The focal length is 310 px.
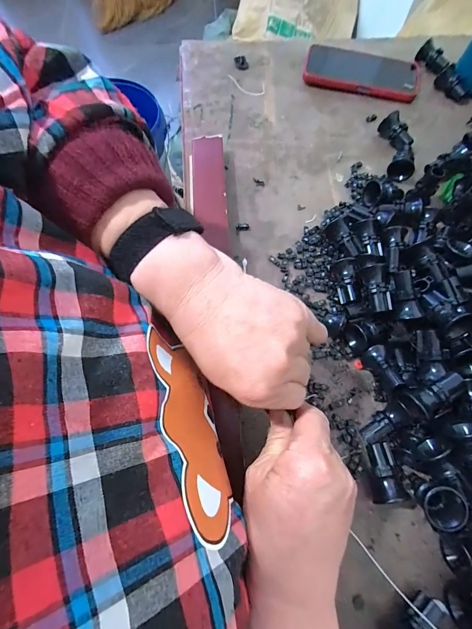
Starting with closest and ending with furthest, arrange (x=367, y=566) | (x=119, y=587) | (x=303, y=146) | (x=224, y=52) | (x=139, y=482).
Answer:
1. (x=119, y=587)
2. (x=139, y=482)
3. (x=367, y=566)
4. (x=303, y=146)
5. (x=224, y=52)

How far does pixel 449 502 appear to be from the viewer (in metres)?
0.25

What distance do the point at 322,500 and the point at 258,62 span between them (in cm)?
58.0

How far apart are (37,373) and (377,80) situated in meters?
0.61

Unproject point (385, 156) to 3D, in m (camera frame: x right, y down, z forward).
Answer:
(0.203, -0.215, 0.427)

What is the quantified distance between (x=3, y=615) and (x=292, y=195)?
16.21 inches

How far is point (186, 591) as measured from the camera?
0.14 metres

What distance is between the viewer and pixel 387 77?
0.49m

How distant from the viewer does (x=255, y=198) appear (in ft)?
1.29

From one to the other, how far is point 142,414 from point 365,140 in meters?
0.47

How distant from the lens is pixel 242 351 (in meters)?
0.19

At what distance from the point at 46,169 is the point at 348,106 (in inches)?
17.28

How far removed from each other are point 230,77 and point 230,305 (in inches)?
17.47

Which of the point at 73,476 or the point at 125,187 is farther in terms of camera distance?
the point at 125,187

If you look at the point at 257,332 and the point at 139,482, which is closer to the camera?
the point at 139,482

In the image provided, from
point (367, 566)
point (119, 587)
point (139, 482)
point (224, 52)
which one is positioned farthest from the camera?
point (224, 52)

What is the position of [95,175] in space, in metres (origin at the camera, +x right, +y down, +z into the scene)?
(-0.084, -0.083, 0.188)

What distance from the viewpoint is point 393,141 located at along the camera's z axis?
42.3 cm

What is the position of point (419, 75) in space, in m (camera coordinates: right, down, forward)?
(0.287, -0.372, 0.491)

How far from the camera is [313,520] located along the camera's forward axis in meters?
0.18

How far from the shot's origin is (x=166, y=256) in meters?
0.20

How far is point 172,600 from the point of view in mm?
129

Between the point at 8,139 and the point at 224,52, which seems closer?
the point at 8,139
